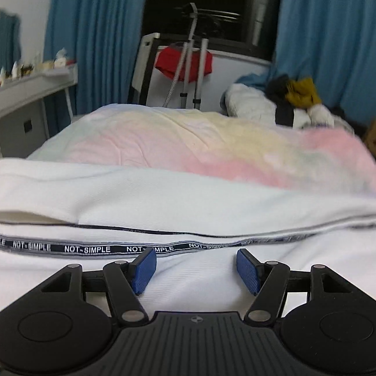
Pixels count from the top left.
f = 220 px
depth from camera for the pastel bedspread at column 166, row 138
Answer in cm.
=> 47 centimetres
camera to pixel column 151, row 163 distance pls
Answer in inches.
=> 15 inches
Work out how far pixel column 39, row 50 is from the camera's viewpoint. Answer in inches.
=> 51 inches
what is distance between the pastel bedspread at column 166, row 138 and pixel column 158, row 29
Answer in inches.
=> 62 inches
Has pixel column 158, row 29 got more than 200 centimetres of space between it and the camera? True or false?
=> false
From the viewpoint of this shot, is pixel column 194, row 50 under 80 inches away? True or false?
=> true
